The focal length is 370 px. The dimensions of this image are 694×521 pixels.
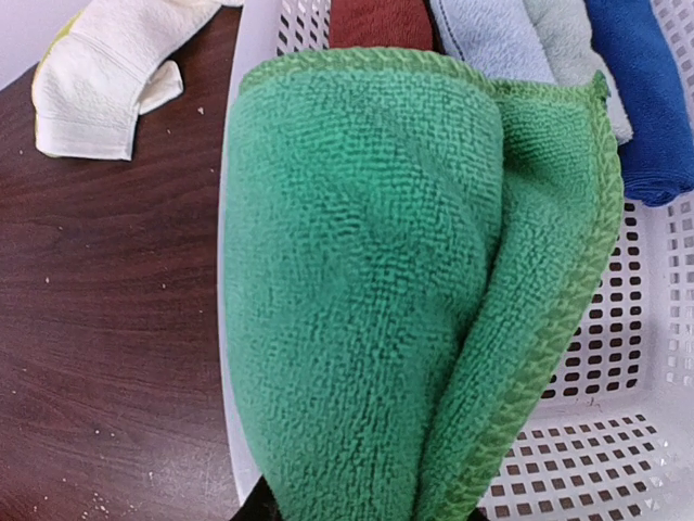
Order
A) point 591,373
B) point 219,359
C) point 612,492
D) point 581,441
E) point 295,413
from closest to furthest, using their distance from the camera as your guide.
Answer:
point 295,413 < point 612,492 < point 581,441 < point 591,373 < point 219,359

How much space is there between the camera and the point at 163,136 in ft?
0.85

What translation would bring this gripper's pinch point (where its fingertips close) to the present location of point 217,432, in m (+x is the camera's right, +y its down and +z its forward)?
(-0.098, 0.070, 0.139)

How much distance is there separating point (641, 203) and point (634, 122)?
7.8cm

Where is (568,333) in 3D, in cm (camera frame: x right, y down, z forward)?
(4.1, 1.4, 6.1)

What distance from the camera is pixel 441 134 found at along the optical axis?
63 millimetres

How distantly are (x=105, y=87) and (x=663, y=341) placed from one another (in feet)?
1.45

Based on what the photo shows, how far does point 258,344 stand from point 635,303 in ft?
0.77

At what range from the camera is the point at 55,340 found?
0.874 feet

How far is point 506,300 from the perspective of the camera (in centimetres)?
6.5

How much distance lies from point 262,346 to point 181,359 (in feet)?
0.71

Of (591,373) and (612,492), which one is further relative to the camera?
(591,373)

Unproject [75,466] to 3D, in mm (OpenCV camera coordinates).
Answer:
(-278, 208, 254)

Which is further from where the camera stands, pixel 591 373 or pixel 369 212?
pixel 591 373

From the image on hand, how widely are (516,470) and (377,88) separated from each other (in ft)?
0.57

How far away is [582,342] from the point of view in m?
0.19

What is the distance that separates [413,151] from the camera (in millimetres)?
62

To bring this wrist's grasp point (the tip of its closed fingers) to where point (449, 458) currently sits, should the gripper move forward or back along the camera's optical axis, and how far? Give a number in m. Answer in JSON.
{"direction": "back", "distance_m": 0.033}

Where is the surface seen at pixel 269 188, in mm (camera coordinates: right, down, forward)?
(-15, -13, 65)

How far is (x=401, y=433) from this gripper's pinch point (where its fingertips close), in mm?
43

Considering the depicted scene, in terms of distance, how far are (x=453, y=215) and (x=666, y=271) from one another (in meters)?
0.22

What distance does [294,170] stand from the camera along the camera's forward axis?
64mm

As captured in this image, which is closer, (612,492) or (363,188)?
(363,188)

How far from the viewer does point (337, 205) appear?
2.44 inches

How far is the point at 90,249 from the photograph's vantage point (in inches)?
10.41

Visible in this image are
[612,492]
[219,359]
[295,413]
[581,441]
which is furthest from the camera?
[219,359]

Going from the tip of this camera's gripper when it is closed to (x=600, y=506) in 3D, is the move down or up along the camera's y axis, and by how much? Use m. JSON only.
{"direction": "down", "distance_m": 0.054}
